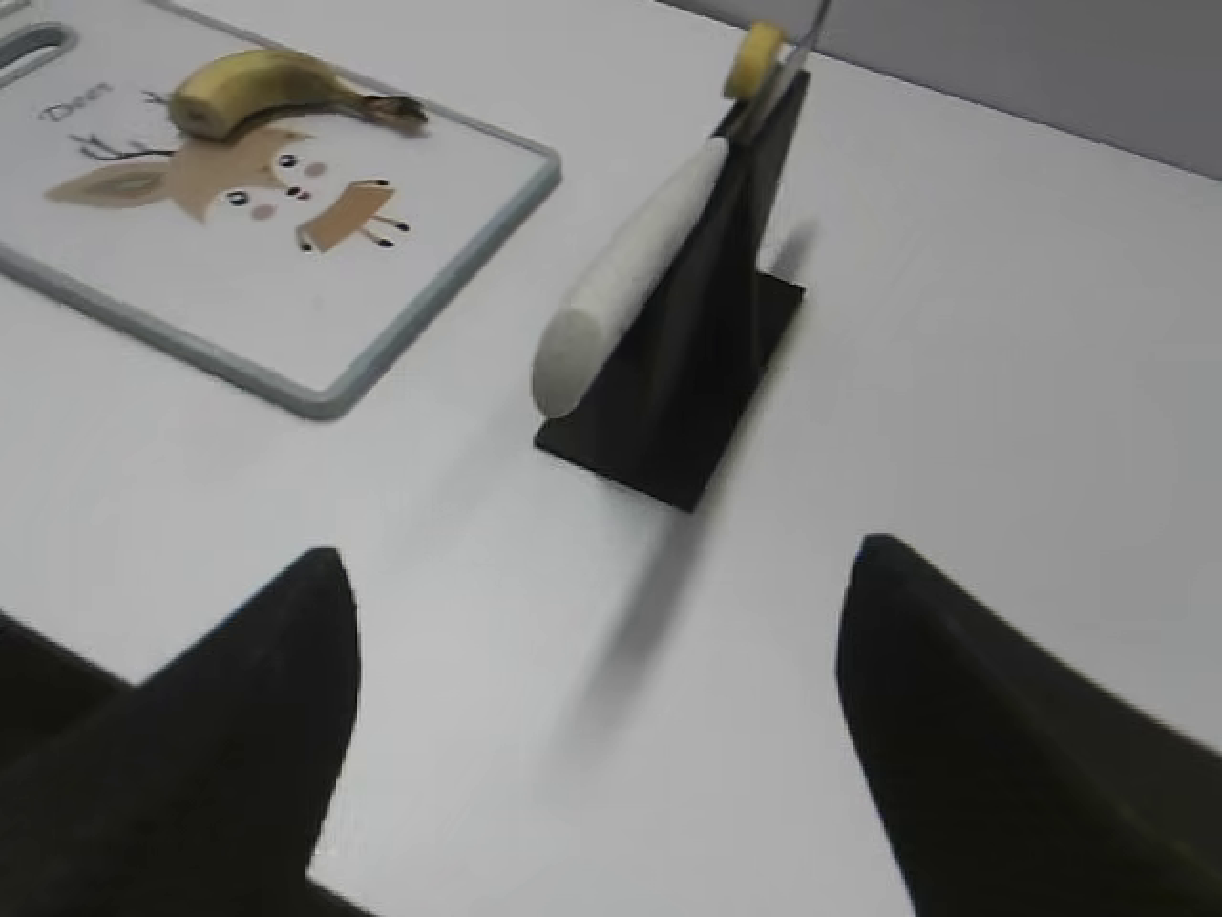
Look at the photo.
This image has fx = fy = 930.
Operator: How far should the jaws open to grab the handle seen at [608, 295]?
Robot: My estimate is 1.9cm.
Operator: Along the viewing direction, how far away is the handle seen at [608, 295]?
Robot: The depth is 26.6cm.
